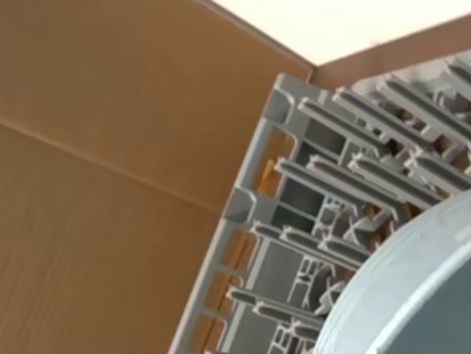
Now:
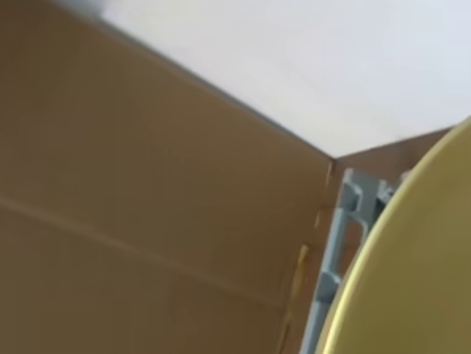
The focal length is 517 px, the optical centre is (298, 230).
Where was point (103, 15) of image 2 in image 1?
out of view
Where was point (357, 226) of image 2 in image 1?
[285, 138]
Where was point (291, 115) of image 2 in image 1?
[256, 12]
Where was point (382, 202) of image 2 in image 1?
[317, 115]
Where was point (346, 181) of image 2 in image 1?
[277, 89]
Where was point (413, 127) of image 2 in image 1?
[387, 32]
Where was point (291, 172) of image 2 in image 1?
[260, 78]
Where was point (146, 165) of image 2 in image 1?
[89, 62]
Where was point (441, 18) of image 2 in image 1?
out of view
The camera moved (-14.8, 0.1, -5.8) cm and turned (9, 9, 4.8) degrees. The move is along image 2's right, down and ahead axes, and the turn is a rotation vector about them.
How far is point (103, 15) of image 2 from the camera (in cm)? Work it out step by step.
In image 1: out of view, so can't triangulate
Depth by eye ≈ 56.0 cm
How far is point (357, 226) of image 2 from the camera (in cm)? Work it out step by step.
In image 1: (285, 138)
Lens distortion: small
With the camera's turn undone = (285, 138) rotated by (-9, -9, -4.8) degrees = (199, 224)
Disparity in x = 199 - 357 = -158 px
Pixels from centre = 199 - 298 = -99 px
Depth = (focal length * move right - pixels from centre * move ahead) / disparity = (517 * (-14.8) - (-99) * (-5.8)) / (-158) = (-7651.6 - 574.2) / (-158) = -8225.8 / (-158) = 52.1 cm
